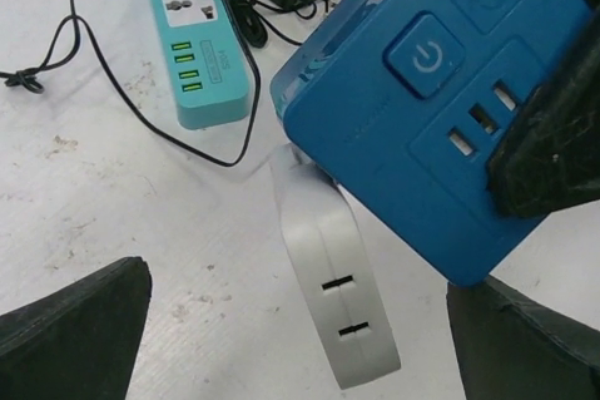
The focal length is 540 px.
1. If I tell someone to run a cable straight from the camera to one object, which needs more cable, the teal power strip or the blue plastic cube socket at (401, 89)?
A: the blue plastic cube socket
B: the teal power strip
B
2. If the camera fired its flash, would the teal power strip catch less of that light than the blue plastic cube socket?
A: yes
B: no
A
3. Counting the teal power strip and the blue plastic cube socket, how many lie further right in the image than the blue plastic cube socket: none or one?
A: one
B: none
B
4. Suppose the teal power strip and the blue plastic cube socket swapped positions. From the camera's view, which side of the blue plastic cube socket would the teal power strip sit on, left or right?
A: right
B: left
A
